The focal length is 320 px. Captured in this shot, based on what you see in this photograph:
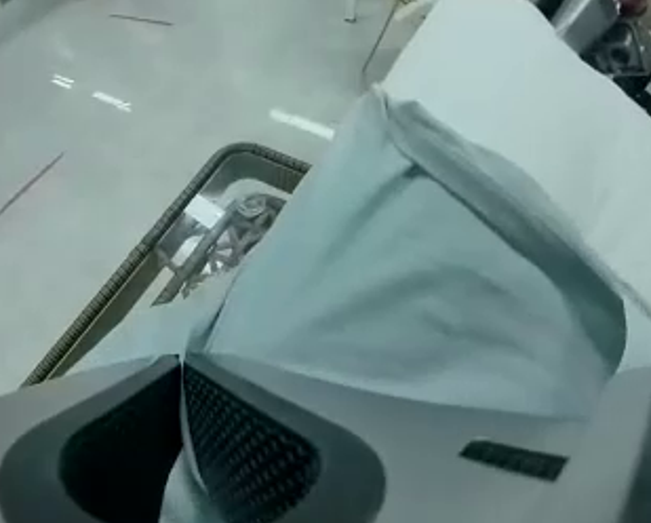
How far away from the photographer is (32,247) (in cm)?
86.1

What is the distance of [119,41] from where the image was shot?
4.755ft

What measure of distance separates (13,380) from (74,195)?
76.3cm

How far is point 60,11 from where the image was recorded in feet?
5.38

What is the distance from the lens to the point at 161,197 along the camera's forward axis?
3.419 feet

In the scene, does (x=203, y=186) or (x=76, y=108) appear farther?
(x=76, y=108)

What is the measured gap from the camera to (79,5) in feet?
5.52

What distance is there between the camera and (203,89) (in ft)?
4.28

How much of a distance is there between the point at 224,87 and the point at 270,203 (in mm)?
1309

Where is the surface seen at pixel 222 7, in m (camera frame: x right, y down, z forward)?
(-0.558, -1.733, 1.684)

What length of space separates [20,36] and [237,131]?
2.62 metres

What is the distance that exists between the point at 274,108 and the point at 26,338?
1.36m

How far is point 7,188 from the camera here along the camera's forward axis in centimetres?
92.1

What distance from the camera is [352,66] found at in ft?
4.88

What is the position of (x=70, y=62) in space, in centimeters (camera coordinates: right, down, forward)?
(-154.8, -129.4, 132.0)

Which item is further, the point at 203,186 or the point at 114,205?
the point at 114,205

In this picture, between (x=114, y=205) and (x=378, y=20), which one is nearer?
(x=114, y=205)
